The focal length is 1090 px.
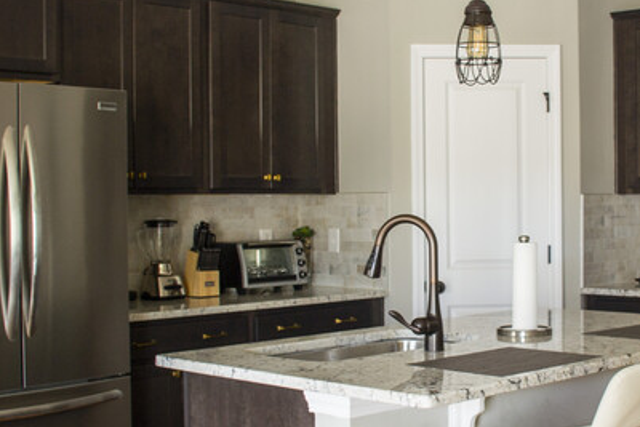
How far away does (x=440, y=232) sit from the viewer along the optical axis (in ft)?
17.9

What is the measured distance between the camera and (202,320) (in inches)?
188

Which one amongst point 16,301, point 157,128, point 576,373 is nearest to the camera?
point 576,373

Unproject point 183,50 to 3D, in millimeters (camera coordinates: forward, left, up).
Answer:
(5115, 617, 746)

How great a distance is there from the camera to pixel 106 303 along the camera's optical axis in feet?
13.9

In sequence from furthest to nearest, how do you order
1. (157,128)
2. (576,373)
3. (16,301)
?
1. (157,128)
2. (16,301)
3. (576,373)

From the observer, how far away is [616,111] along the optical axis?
18.6 feet

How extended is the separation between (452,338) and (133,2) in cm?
237

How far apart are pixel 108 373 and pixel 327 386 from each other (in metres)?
1.85

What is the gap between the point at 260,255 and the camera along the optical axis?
18.0ft

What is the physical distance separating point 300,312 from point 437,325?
200 cm

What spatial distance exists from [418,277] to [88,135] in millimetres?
1918

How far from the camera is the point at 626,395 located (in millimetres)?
2490

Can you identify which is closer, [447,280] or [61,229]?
[61,229]

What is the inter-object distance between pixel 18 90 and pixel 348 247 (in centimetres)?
222

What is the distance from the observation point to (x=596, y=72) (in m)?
5.57

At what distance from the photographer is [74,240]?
4.15 meters

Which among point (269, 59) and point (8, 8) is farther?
point (269, 59)

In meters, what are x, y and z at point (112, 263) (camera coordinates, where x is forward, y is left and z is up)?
(4.28, 0.78, -0.19)

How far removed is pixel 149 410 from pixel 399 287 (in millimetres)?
1499

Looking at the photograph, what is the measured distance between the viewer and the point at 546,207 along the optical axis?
5444mm

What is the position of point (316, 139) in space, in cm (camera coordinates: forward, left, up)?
(565, 2, 38)

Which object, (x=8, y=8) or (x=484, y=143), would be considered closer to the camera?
(x=8, y=8)
